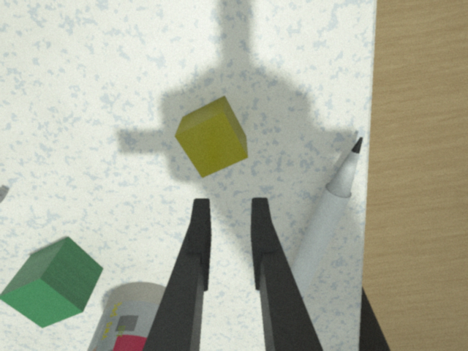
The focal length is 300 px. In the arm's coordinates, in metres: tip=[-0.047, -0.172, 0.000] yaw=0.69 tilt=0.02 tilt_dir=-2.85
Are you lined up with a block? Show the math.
Block: at (212, 137)
Where the gripper would land: (231, 155)
Offset right in the picture ≈ -0.008 m
Offset up in the picture ≈ 0.020 m
Picture right, in the arm's axes = (cos(yaw), sin(yaw)) = (cos(0.69), sin(0.69)) = (0.771, 0.637)
Picture up, in the arm's axes = (-sin(yaw), cos(yaw)) = (-0.637, 0.771)
Move = offset right × picture right + offset up × picture up = -0.008 × (0.771, 0.637) + 0.020 × (-0.637, 0.771) = (-0.019, 0.010) m
Goal = tip + move = (-0.047, -0.172) + (-0.019, 0.010) = (-0.066, -0.162) m
Length of the move = √((-0.019)² + 0.010²) = 0.021 m
Lined up (within 0.02 m)? 0.021 ≥ 0.02, so no
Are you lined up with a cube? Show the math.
Cube: at (53, 284)
Where the gripper would land: (231, 155)
Offset right in the picture ≈ -0.097 m
Offset up in the picture ≈ -0.063 m
Picture right, in the arm's axes = (cos(yaw), sin(yaw)) = (cos(0.69), sin(0.69)) = (0.771, 0.637)
Picture up, in the arm's axes = (-sin(yaw), cos(yaw)) = (-0.637, 0.771)
Move = offset right × picture right + offset up × picture up = -0.097 × (0.771, 0.637) + (-0.063) × (-0.637, 0.771) = (-0.035, -0.110) m
Goal = tip + move = (-0.047, -0.172) + (-0.035, -0.110) = (-0.082, -0.282) m
Length of the move = √((-0.035)² + (-0.110)²) = 0.115 m
Lined up (within 0.02 m)? 0.115 ≥ 0.02, so no
